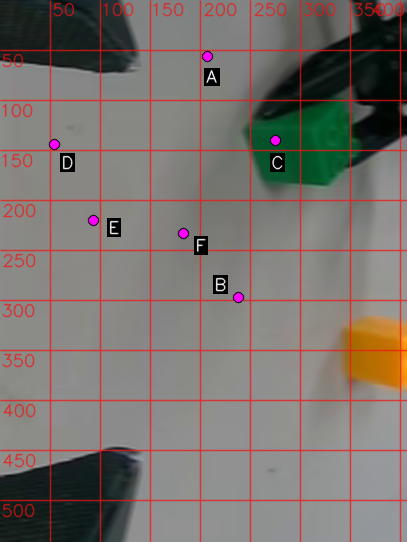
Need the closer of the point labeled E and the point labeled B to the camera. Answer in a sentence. In the comparison between the point labeled E and the point labeled B, the closer to the camera is the point labeled E.
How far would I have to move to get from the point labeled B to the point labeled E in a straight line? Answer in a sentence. Between the point labeled B and the point labeled E, the distance is 99mm.
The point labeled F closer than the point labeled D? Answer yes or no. no
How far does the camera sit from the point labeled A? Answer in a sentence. From the viewpoint of this photo, the point labeled A is 287mm away.
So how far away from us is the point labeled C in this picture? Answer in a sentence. From the viewpoint of this photo, the point labeled C is 311mm away.
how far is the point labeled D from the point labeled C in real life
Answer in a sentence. Taking depth into account, the point labeled C and the point labeled D are 115mm apart.
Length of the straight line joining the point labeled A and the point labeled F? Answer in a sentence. Going straight from the point labeled A to the point labeled F covers 77mm.
